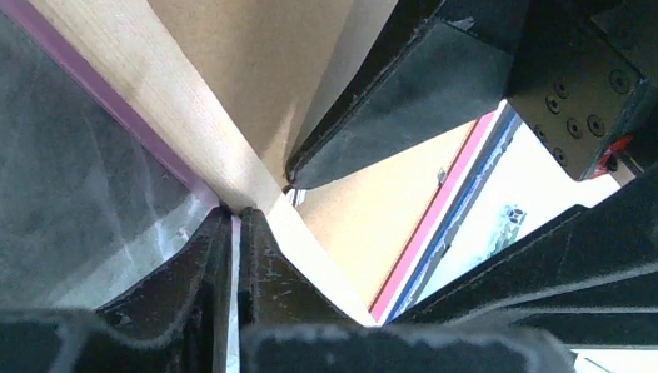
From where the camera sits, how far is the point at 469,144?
394 millimetres

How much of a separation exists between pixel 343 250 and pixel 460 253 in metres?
0.419

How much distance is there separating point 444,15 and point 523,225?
98.1cm

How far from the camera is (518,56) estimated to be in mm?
170

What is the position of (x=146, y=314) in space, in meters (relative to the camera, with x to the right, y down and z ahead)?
(-0.026, 0.018, 0.075)

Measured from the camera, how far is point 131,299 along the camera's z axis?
0.082m

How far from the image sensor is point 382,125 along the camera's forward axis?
16.8 centimetres

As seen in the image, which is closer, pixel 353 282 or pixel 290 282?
pixel 290 282

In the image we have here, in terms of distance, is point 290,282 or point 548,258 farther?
point 548,258

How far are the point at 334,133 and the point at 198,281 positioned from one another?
8.1 cm

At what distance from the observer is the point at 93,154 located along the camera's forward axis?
115mm

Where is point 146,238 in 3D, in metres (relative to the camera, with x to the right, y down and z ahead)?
(-0.050, 0.014, 0.145)

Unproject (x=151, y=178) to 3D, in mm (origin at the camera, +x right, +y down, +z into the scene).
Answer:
(-46, -2, 136)

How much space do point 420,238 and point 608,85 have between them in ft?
0.774

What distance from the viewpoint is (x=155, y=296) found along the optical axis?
83 millimetres

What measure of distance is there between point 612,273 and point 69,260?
0.115 meters

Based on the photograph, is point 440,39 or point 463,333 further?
point 440,39

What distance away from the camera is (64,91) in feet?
0.333

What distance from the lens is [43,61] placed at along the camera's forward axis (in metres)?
0.095

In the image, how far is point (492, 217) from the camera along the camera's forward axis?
0.803 metres

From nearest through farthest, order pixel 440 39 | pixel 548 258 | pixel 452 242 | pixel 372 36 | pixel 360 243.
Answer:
pixel 548 258, pixel 440 39, pixel 372 36, pixel 360 243, pixel 452 242

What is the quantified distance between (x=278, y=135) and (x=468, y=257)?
61.9 centimetres

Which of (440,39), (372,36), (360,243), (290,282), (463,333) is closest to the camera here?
(463,333)
